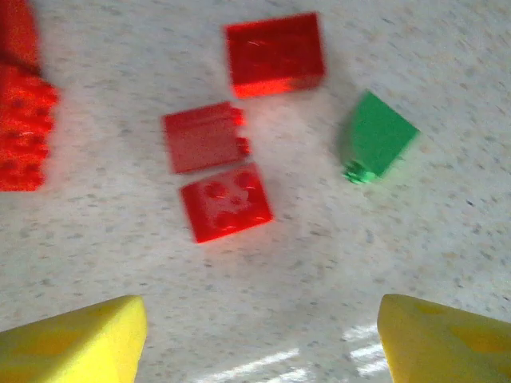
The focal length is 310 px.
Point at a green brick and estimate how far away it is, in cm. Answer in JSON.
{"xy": [380, 133], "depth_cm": 14.2}
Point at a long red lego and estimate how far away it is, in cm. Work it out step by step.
Location: (275, 53)
Endpoints: (228, 62), (321, 48)
Apparent size = sqrt((321 - 228)^2 + (62 - 48)^2) = 94 px
Actual size ≈ 4.6 cm
Distance = focal length * actual size / apparent size = 310 * 4.6 / 94 = 15.2 cm
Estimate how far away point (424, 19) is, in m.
0.171
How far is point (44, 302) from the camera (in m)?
0.185
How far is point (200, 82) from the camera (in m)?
0.178
